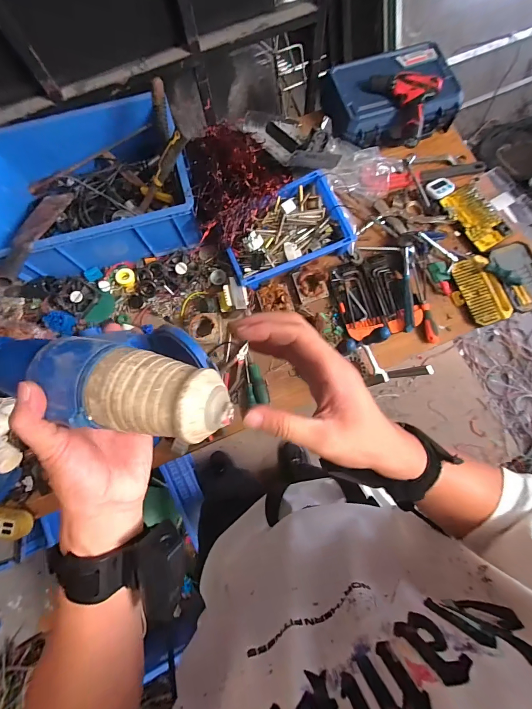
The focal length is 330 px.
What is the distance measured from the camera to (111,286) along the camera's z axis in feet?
2.878

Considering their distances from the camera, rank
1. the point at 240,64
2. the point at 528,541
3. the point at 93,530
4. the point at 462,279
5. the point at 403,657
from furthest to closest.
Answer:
the point at 240,64
the point at 462,279
the point at 528,541
the point at 93,530
the point at 403,657

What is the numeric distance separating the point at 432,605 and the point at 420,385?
1.466 meters

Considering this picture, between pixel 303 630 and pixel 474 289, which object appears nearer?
pixel 303 630

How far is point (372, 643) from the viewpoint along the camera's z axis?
0.819ft

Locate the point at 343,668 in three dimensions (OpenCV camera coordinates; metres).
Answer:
(0.055, 0.219, 0.247)

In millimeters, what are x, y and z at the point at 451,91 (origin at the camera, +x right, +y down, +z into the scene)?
(524, -747, 873)

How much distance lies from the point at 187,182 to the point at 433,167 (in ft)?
2.433

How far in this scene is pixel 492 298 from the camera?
2.854 ft

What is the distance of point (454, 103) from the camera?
88.1 cm

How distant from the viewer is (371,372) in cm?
81.7

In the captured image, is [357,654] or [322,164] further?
[322,164]

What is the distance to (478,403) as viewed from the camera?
1581 mm

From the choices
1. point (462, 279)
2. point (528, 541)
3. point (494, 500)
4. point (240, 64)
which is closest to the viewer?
point (528, 541)

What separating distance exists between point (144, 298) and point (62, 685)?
0.760 metres

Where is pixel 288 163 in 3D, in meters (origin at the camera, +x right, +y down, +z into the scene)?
(0.054, -0.478, 0.783)

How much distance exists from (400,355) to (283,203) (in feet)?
1.676

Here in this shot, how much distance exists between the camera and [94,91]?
82.6 centimetres

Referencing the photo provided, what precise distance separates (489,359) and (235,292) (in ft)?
4.933

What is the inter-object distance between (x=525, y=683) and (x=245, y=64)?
5.334 ft

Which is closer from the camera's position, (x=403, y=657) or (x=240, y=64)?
(x=403, y=657)

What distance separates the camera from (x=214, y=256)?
0.909 metres

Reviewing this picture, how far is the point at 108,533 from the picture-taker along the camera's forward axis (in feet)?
0.869
